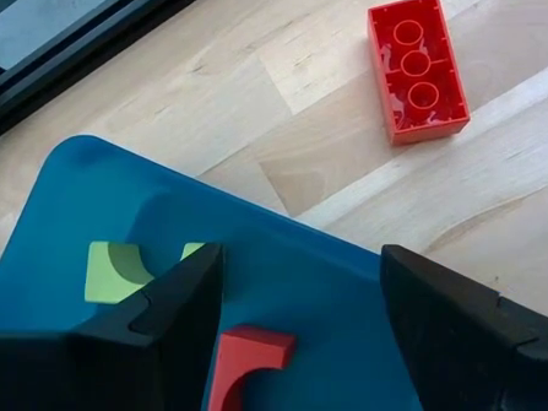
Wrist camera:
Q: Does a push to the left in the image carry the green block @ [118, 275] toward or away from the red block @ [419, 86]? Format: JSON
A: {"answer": "away from"}
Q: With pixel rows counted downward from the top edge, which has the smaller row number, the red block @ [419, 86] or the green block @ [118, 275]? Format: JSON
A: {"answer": "the red block"}
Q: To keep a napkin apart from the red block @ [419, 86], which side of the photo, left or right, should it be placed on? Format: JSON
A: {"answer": "left"}
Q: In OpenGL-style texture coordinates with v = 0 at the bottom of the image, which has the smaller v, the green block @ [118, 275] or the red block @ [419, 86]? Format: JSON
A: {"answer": "the green block"}
